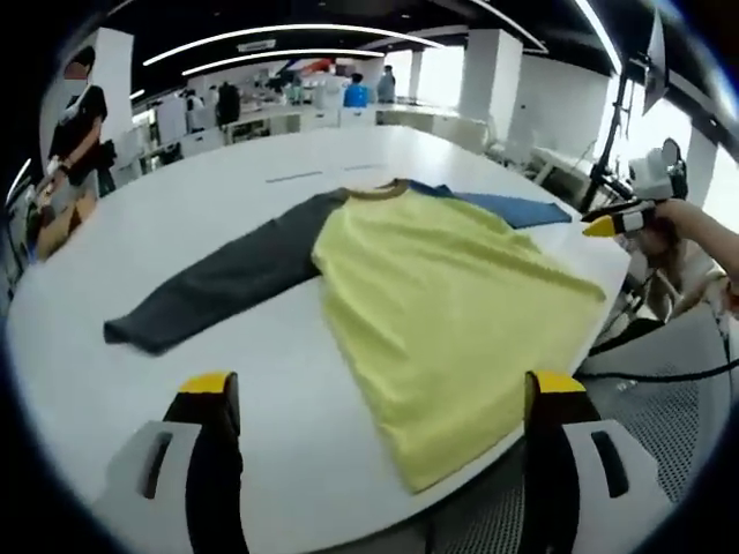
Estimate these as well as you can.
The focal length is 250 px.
distance from camera to the point at (551,282)? ~27.5 centimeters
Less than 20 centimeters between the lens and the point at (319,193)? No
Check: the point at (275,209) nearer than 30 centimeters to camera? No
Depth reading at the point at (323,110)? ~190.0 centimeters
